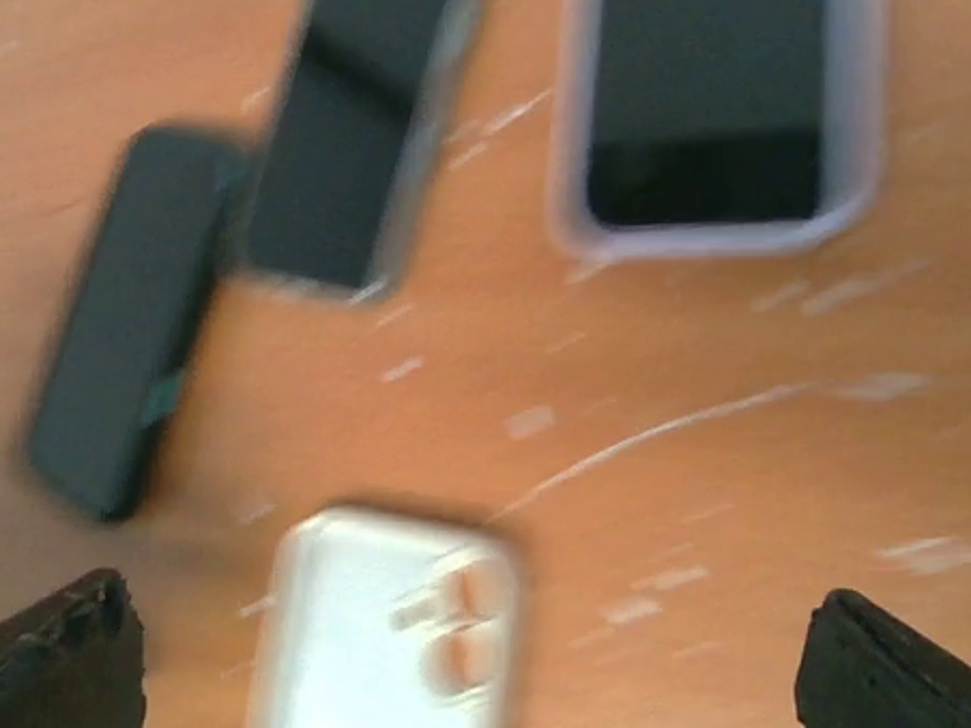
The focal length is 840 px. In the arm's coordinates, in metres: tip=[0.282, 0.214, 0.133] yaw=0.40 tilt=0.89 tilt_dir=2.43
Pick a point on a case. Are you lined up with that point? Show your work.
Case: pixel (379, 679)
Where the gripper would land, going straight down: (734, 592)
Offset right in the picture ≈ -0.102 m
Offset up in the picture ≈ -0.024 m
Picture right, in the arm's axes = (cos(yaw), sin(yaw)) = (cos(0.40), sin(0.40)) = (0.921, 0.389)
Picture up, in the arm's axes = (-sin(yaw), cos(yaw)) = (-0.389, 0.921)
Move = offset right × picture right + offset up × picture up = -0.102 × (0.921, 0.389) + (-0.024) × (-0.389, 0.921) = (-0.085, -0.062) m
New position = tip + move = (0.282, 0.214) + (-0.085, -0.062) = (0.197, 0.152) m
Distance to move = √((-0.085)² + (-0.062)²) = 0.105 m
Lined up (within 0.02 m)? 0.105 ≥ 0.02, so no
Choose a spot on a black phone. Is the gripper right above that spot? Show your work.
Black phone: pixel (366, 86)
Where the gripper would land, going straight down: (734, 592)
Offset right in the picture ≈ -0.103 m
Offset up in the picture ≈ 0.162 m
Picture right, in the arm's axes = (cos(yaw), sin(yaw)) = (cos(0.40), sin(0.40)) = (0.921, 0.389)
Picture up, in the arm's axes = (-sin(yaw), cos(yaw)) = (-0.389, 0.921)
Move = offset right × picture right + offset up × picture up = -0.103 × (0.921, 0.389) + 0.162 × (-0.389, 0.921) = (-0.158, 0.109) m
New position = tip + move = (0.282, 0.214) + (-0.158, 0.109) = (0.124, 0.323) m
Distance to move = √((-0.158)² + 0.109²) = 0.192 m
Lined up (within 0.02 m)? 0.192 ≥ 0.02, so no
